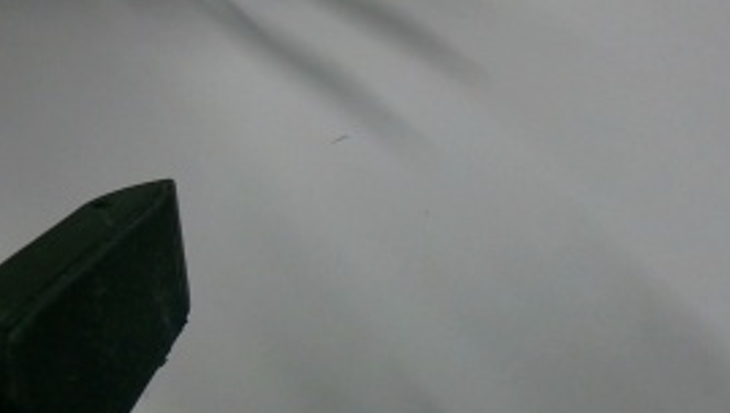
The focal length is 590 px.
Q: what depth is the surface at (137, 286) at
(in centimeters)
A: approximately 8.0 centimeters
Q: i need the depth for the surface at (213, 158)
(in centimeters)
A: approximately 20.5 centimeters
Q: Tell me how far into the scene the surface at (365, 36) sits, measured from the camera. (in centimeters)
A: approximately 23.6 centimeters
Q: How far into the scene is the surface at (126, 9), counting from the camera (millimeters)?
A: approximately 251 millimeters
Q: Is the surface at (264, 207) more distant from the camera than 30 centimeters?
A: no
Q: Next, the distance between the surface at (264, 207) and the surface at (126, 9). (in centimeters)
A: approximately 12.2 centimeters
